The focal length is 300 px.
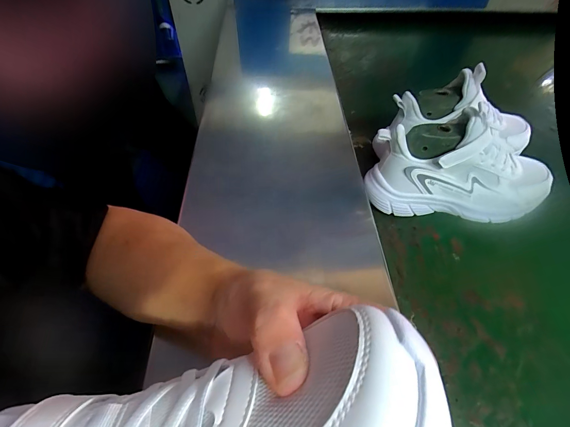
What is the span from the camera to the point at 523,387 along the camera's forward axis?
0.289m

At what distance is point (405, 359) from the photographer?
0.099 m

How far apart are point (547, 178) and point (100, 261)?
21.18 inches

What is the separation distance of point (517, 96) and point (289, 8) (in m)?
0.963

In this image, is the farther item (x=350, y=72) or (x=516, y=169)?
(x=350, y=72)

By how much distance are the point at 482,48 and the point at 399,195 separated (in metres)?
1.015

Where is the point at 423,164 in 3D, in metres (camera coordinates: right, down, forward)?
(0.168, -0.059, 0.363)

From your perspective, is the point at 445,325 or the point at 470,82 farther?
the point at 470,82

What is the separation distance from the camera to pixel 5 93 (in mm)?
1028

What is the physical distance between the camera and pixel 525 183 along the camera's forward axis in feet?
1.280

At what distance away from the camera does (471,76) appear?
0.390 m

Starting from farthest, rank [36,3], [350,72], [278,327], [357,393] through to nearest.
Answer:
[36,3]
[350,72]
[278,327]
[357,393]

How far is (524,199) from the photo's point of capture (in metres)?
0.395

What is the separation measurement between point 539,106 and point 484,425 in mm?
1427

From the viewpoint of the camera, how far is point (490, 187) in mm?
383

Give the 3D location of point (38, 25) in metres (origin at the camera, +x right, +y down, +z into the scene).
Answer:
(-0.728, -0.555, 0.888)

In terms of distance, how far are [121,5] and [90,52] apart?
25.5 cm

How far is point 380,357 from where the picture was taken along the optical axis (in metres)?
0.098

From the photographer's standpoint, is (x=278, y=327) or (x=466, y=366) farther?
(x=466, y=366)

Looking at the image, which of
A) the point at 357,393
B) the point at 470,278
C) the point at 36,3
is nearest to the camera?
the point at 357,393

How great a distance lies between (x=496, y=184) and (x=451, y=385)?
0.814 ft

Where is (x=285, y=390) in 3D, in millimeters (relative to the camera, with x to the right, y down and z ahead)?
(0, 64, 109)

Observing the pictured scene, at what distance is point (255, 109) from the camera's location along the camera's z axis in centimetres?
165.3
